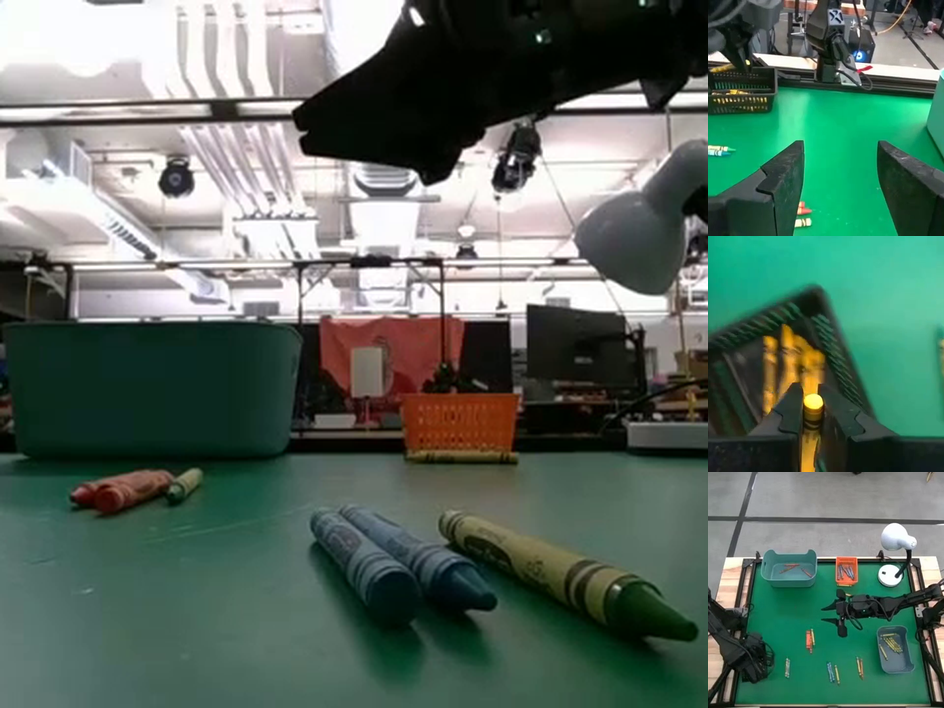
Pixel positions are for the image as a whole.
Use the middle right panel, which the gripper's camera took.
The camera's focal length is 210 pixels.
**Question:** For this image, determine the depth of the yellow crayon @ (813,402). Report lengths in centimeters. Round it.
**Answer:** 9 centimeters.

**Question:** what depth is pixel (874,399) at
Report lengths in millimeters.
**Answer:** 201 millimeters.

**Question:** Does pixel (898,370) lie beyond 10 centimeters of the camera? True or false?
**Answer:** True.

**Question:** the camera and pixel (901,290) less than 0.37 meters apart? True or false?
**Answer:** True.

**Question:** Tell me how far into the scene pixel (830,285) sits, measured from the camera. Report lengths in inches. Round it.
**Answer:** 7 inches.

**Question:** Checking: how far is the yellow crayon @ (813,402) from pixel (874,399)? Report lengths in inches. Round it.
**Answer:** 5 inches.

